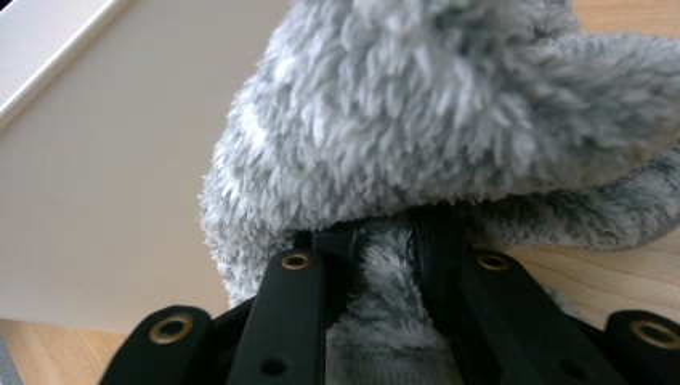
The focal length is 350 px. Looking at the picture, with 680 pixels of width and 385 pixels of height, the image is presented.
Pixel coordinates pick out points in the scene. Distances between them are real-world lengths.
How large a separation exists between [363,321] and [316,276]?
0.017m

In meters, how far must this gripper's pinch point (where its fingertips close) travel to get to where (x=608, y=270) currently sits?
0.111

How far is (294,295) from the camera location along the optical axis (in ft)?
0.208

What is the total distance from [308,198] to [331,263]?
1.6cm

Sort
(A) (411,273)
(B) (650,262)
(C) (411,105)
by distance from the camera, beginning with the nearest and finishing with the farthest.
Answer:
(C) (411,105) → (A) (411,273) → (B) (650,262)

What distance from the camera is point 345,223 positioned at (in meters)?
0.078

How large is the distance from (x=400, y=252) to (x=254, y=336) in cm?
3.8

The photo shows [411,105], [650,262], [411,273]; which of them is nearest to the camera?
[411,105]

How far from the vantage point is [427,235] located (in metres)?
0.073

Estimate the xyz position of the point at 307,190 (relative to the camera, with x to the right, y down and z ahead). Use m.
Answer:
(-0.007, 0.000, 0.070)

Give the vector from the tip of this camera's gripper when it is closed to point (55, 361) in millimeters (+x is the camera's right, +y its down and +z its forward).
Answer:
(-226, 123, 152)

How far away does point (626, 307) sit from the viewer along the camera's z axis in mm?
136

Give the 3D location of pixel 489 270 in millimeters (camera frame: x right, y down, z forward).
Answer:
(30, 16, 70)

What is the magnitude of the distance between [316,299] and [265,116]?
1.45 inches

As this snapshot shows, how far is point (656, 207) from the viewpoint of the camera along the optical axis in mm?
76

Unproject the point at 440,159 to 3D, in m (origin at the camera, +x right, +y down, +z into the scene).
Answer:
(0.018, -0.006, 0.061)

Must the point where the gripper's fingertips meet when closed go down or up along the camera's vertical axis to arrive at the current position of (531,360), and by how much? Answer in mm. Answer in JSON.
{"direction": "down", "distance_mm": 17}

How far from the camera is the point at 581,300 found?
14.3 centimetres

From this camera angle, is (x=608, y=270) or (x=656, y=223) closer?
(x=656, y=223)

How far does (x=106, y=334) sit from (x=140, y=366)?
0.874ft

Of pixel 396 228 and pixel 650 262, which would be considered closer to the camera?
pixel 396 228

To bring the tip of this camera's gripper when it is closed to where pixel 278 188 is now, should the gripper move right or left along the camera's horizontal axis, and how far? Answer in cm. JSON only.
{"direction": "left", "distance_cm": 2.2}

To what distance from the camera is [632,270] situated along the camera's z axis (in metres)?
0.141

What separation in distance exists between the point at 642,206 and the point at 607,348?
38 mm

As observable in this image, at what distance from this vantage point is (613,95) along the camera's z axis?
0.186ft

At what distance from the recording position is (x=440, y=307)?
75 millimetres

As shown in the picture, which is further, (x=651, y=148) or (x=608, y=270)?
(x=608, y=270)
